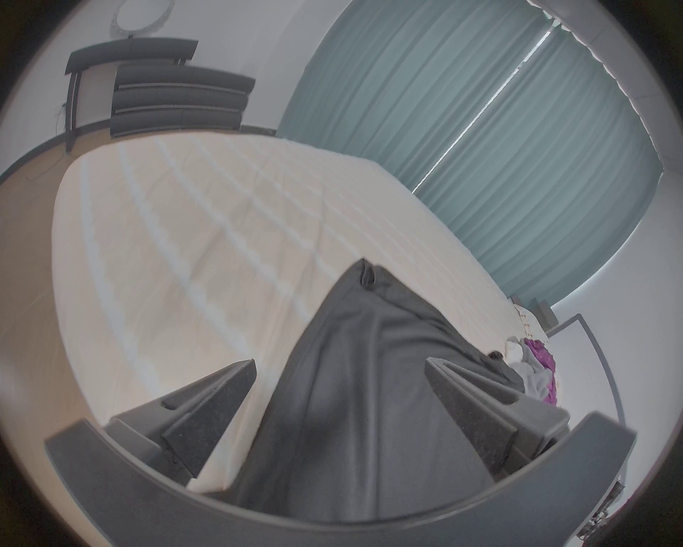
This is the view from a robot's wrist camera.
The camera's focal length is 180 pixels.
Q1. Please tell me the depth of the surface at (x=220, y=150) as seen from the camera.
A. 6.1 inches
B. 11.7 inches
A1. B. 11.7 inches

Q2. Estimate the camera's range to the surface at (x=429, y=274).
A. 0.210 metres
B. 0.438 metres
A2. B. 0.438 metres

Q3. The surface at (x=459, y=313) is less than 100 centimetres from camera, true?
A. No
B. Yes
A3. B. Yes

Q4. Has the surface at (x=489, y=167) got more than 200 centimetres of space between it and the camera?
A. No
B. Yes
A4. A. No

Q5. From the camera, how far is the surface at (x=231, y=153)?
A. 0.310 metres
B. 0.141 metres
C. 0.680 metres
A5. A. 0.310 metres

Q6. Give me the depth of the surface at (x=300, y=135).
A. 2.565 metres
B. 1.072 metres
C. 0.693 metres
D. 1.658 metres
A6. D. 1.658 metres

